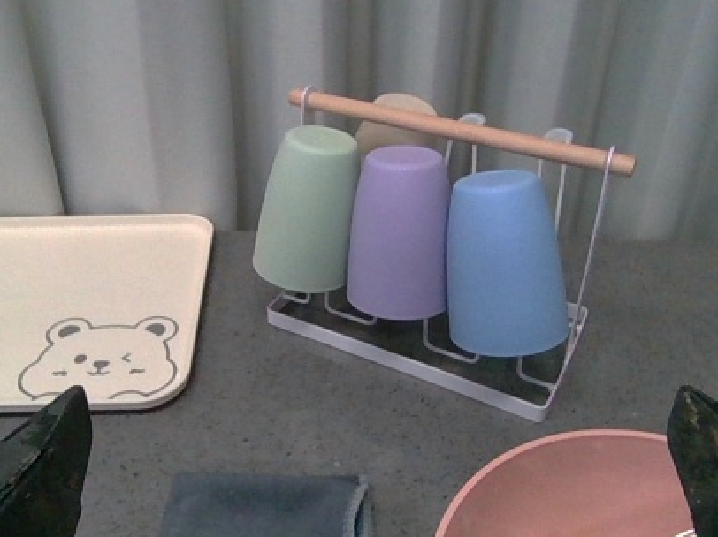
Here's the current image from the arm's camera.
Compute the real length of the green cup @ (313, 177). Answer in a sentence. From one end to the other, the green cup @ (313, 177) is roughly 11.9 cm.
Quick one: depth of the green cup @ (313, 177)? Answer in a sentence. Relative to the camera, the green cup @ (313, 177) sits at a depth of 48.4 cm.
